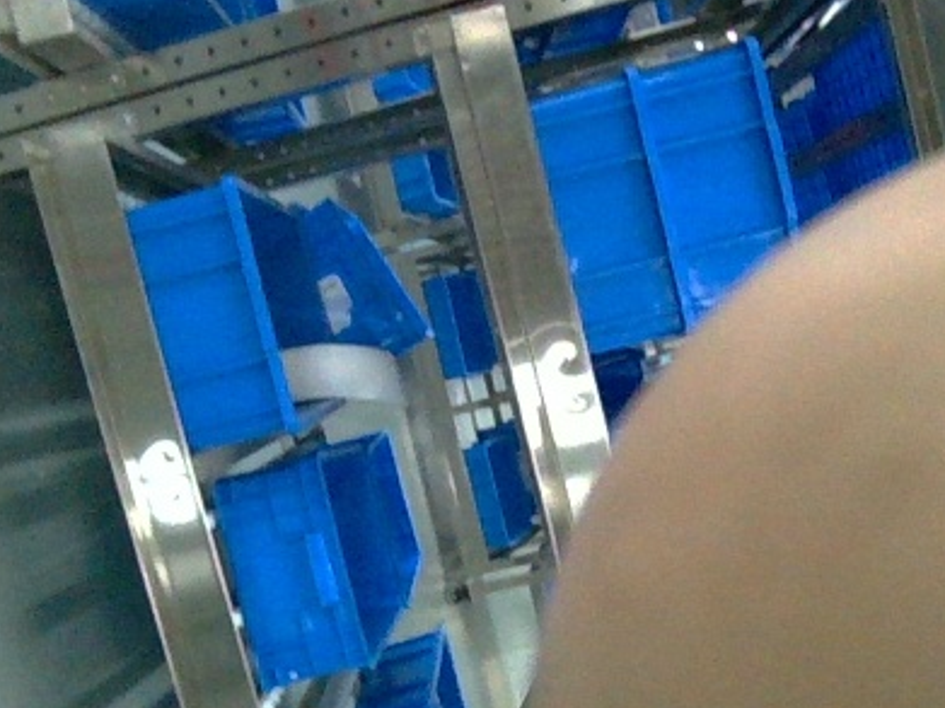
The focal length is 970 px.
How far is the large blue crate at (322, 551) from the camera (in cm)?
137.2
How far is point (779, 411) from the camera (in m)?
0.062
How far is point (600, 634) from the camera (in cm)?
6.4
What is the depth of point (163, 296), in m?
1.259
